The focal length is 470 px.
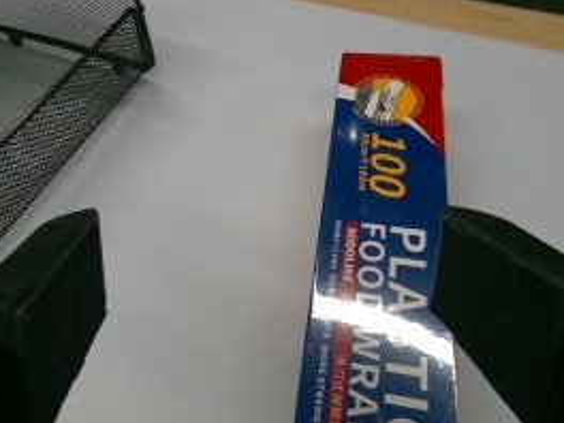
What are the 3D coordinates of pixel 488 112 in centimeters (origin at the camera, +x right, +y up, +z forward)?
(12.8, 6.3, 30.6)

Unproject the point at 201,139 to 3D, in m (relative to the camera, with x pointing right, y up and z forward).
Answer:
(-0.052, 0.046, 0.295)

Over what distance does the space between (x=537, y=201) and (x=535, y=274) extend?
0.220 meters

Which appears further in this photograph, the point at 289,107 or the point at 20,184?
the point at 289,107

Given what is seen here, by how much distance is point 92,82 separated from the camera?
0.871 ft

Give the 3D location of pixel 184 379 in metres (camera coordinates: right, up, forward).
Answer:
(-0.046, -0.079, 0.215)

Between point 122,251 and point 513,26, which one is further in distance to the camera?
point 513,26

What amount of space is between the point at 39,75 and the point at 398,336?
0.313m

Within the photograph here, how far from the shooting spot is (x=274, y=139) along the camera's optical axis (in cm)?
29.5

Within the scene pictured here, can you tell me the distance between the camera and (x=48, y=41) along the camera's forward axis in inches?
13.18

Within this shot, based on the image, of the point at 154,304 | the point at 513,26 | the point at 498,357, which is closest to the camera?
the point at 498,357

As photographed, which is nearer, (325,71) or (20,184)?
(20,184)

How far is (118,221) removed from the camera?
0.857 feet

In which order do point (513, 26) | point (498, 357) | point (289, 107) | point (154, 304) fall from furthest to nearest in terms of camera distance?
point (513, 26) > point (289, 107) > point (154, 304) > point (498, 357)

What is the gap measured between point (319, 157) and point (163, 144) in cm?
9.9

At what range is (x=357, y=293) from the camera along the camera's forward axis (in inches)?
7.18

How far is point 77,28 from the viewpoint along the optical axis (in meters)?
0.317

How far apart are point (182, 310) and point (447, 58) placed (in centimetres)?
24.9

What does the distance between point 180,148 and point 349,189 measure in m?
0.128

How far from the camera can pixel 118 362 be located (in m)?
0.218

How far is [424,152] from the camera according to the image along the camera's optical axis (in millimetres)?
221

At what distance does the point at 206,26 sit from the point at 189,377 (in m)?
0.268

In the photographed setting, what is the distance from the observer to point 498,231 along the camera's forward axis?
0.088 m
